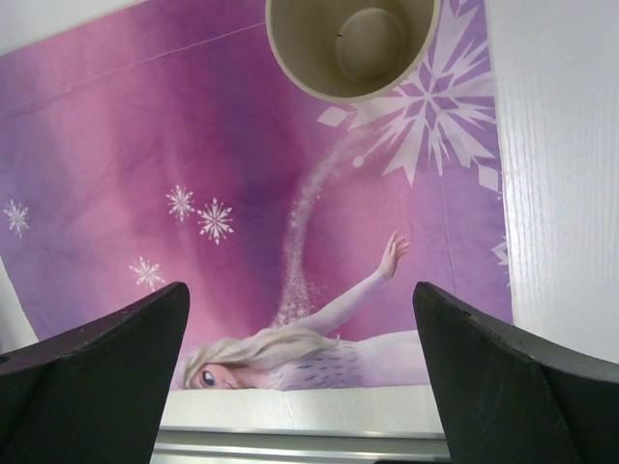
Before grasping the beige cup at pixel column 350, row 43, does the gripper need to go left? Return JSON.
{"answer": false}
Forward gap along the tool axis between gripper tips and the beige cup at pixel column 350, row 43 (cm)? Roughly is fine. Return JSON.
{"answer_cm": 23}
